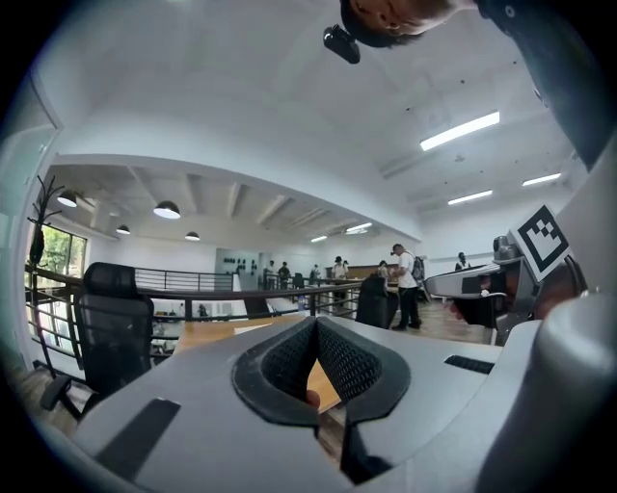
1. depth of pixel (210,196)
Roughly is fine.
around 4.42 m
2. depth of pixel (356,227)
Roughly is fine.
around 5.71 m
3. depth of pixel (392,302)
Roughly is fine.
around 1.09 m
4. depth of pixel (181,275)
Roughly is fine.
around 4.79 m
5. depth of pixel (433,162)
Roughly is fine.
around 2.41 m
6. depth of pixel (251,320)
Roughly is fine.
around 1.14 m
